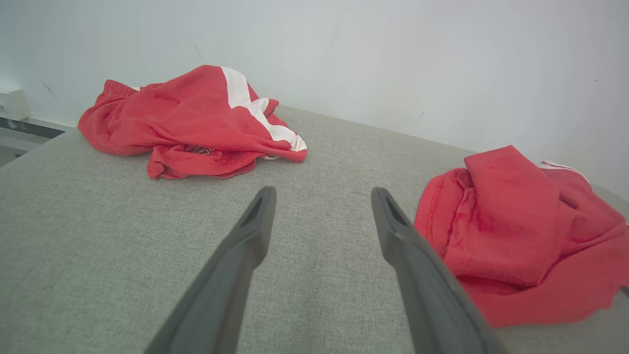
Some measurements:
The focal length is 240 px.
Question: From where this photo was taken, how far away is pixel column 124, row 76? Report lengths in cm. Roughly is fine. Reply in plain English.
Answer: Around 59 cm.

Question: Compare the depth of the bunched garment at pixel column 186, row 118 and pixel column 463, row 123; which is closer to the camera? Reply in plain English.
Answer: The bunched garment at pixel column 186, row 118 is closest.

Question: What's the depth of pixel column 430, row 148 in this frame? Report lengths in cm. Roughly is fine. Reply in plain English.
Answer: I'd estimate 41 cm.

